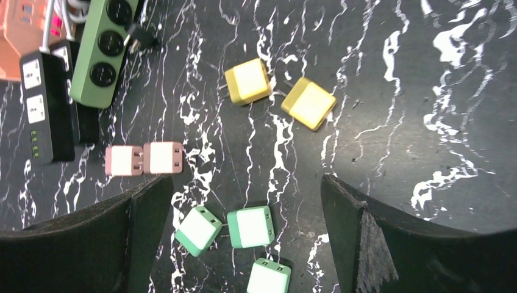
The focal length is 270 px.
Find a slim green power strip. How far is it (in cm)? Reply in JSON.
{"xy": [110, 12], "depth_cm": 35.2}
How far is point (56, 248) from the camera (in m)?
0.063
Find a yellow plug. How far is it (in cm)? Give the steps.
Position in the image: (309, 103)
Opposite edges: (290, 90), (326, 115)
Span in the image = √((326 − 290)² + (115 − 90)²) = 44 px
Actual span ≈ 4.6 cm
Depth = focal length × actual span ÷ span in the image = 270 × 4.6 ÷ 44 = 28.2 cm
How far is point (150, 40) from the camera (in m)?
0.370
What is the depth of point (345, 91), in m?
0.289
